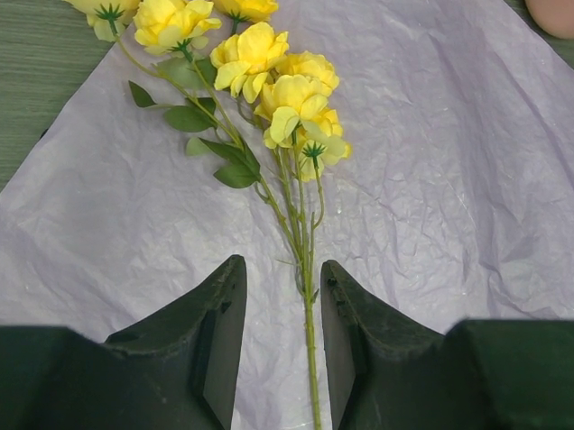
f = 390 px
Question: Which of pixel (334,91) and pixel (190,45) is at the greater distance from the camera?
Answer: The farther one is pixel (334,91).

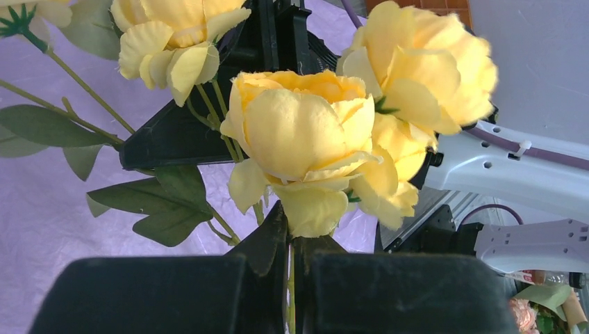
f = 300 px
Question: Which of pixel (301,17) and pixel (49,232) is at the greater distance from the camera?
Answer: The farther one is pixel (49,232).

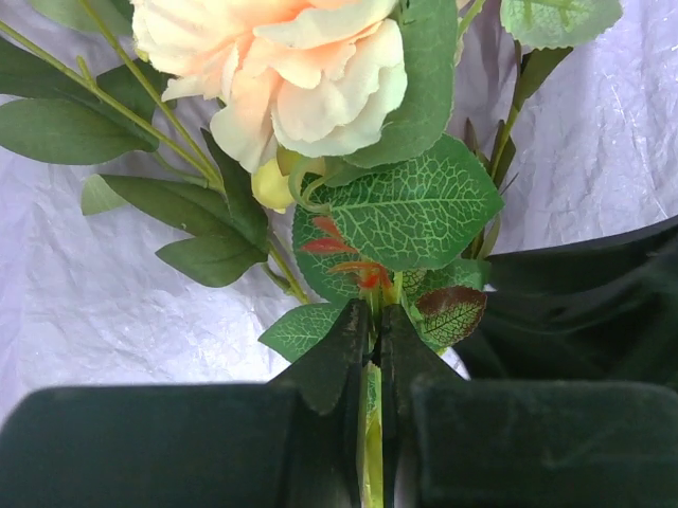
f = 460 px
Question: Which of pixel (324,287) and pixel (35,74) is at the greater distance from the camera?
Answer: The farther one is pixel (35,74).

